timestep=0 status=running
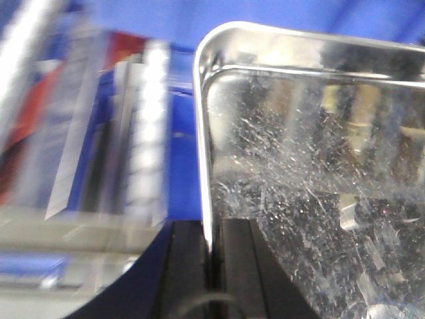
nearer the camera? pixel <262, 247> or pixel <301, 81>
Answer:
pixel <262, 247>
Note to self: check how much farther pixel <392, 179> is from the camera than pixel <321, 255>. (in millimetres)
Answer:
40 mm
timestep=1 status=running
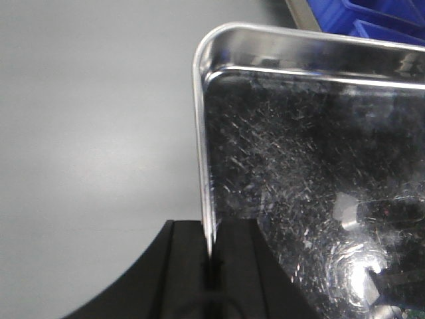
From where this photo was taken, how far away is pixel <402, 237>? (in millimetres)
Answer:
167 mm
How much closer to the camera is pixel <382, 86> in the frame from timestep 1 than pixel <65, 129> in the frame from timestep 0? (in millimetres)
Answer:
148 mm
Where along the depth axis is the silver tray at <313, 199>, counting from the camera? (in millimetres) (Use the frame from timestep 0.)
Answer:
171 mm
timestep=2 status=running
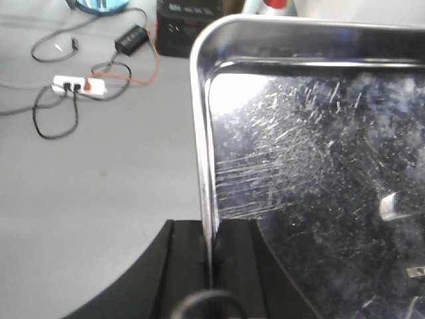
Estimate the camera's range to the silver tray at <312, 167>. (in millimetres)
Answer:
190 mm
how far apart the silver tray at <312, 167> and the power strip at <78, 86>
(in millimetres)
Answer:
1609 mm
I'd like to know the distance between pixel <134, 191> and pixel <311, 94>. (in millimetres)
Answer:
1099 mm
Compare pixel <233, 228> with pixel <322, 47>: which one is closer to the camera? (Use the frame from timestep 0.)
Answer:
pixel <233, 228>
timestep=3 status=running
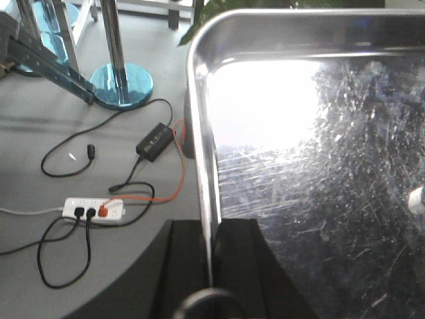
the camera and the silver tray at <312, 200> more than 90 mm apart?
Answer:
yes
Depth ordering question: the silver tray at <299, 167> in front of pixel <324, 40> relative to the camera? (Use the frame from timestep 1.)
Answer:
yes
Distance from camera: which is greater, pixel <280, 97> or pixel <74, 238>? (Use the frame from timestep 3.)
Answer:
pixel <74, 238>
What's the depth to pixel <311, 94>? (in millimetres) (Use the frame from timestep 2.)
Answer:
207 mm
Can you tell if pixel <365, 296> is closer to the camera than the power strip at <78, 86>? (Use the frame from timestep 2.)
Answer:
yes
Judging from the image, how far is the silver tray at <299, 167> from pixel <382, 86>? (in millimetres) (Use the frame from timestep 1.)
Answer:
96 mm
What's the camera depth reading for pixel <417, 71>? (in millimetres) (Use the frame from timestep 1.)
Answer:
218 mm
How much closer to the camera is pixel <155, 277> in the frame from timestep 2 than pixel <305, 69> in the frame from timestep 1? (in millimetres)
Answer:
106 mm
